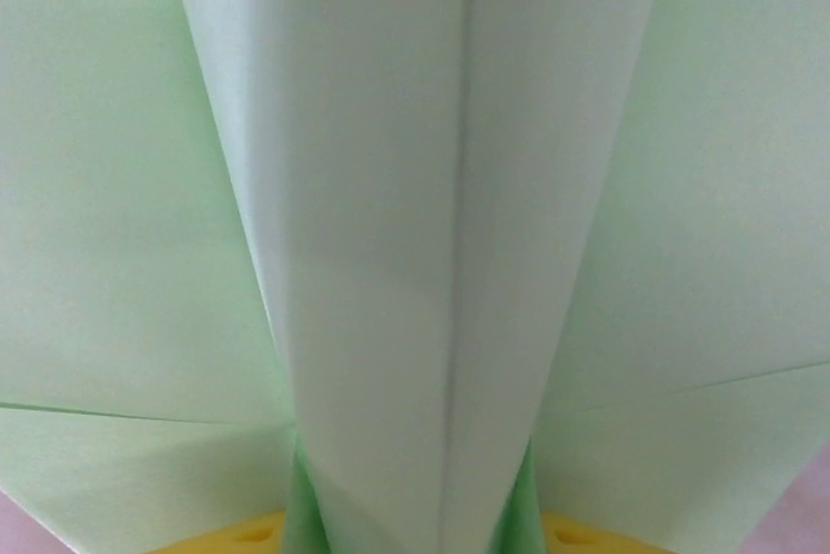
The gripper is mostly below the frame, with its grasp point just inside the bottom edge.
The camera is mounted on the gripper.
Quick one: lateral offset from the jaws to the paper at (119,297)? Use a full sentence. Centering the tool tip on the paper at (119,297) calls for a sideways translation of 0.047 metres left.
